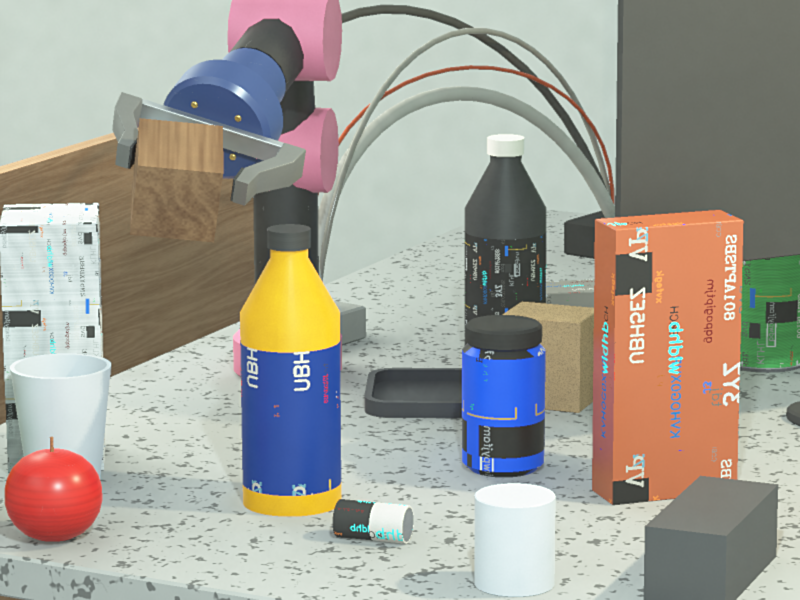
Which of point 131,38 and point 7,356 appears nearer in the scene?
point 7,356

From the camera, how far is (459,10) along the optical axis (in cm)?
598.8

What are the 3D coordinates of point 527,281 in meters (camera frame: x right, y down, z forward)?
(0.104, -0.015, 2.467)

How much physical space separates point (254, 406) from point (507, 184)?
0.435m

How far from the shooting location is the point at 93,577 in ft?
6.560

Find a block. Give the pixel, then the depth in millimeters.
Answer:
(177, 180), 2103 millimeters

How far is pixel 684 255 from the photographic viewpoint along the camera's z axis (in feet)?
6.915

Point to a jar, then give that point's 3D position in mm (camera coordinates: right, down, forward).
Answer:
[503, 396], at (75, 69, 2180)

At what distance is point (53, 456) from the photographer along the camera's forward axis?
80.40 inches

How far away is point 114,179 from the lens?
2.999m

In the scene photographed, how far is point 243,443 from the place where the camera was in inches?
83.56

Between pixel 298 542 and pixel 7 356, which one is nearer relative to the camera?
pixel 298 542

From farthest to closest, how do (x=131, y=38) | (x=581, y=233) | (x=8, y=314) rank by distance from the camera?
(x=131, y=38) → (x=581, y=233) → (x=8, y=314)

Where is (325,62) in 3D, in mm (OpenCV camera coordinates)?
(-56, -179, 2288)

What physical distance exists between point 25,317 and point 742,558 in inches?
22.47

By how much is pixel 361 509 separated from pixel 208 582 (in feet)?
0.432

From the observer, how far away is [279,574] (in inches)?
78.23

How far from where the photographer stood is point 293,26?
227.9cm

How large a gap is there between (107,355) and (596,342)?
3.225 ft
